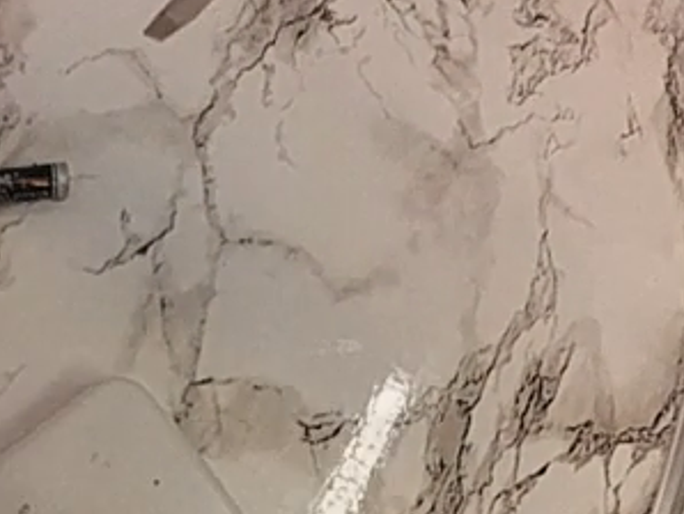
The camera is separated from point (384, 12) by 26.8 centimeters.
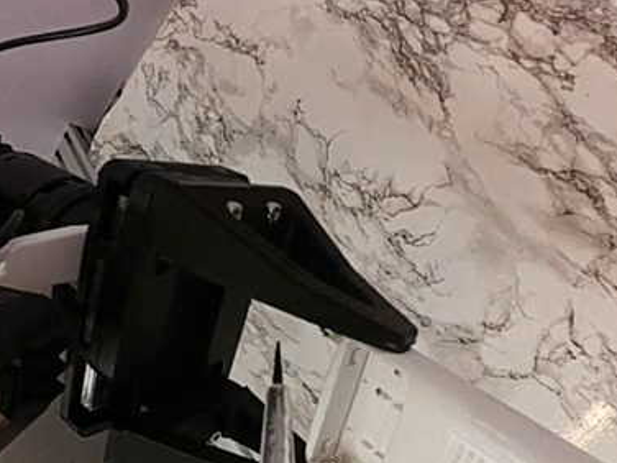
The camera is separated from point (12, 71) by 59.9 centimeters.
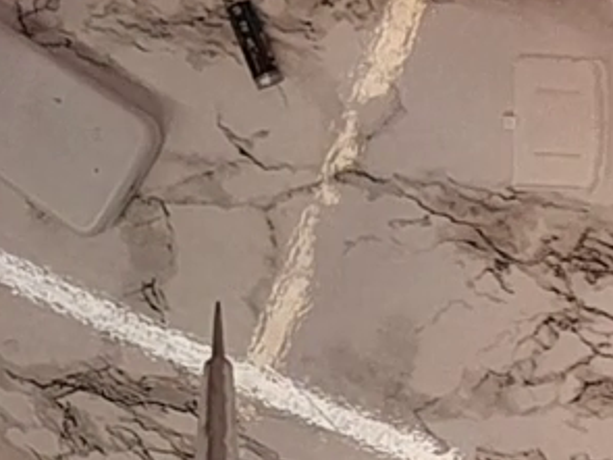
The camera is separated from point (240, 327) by 28.1 centimeters.
